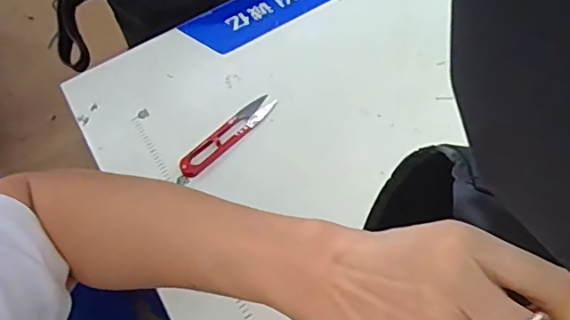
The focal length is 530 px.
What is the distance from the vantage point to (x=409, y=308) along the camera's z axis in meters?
0.19

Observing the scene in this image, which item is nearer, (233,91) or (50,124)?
(233,91)

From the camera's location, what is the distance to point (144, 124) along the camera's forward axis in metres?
0.56

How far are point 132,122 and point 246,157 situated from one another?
128 millimetres

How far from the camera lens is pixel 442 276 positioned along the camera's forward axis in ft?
0.62

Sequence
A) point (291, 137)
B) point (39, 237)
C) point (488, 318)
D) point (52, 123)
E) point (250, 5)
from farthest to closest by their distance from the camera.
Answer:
point (52, 123), point (250, 5), point (291, 137), point (39, 237), point (488, 318)

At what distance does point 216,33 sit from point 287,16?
87 mm

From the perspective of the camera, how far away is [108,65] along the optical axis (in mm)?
611

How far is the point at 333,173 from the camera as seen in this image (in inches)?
22.95

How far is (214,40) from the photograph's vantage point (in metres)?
0.62

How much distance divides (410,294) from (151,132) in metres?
0.41

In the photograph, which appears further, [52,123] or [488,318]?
[52,123]

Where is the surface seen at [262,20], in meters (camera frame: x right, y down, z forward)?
(-0.026, -0.164, 0.626)

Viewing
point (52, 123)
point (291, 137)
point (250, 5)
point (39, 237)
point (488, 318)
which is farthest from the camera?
point (52, 123)

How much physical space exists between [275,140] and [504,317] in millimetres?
393

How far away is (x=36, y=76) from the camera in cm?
87.0

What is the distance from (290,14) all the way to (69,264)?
41.6 cm

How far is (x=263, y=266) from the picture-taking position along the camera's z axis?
26.1 cm

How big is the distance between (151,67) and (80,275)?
0.31 m

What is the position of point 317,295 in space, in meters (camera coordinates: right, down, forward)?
(0.014, 0.060, 0.234)

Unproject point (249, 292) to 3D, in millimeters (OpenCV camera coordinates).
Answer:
(-18, 66, 265)

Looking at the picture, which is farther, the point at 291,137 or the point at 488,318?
the point at 291,137

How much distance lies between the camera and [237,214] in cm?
28.6
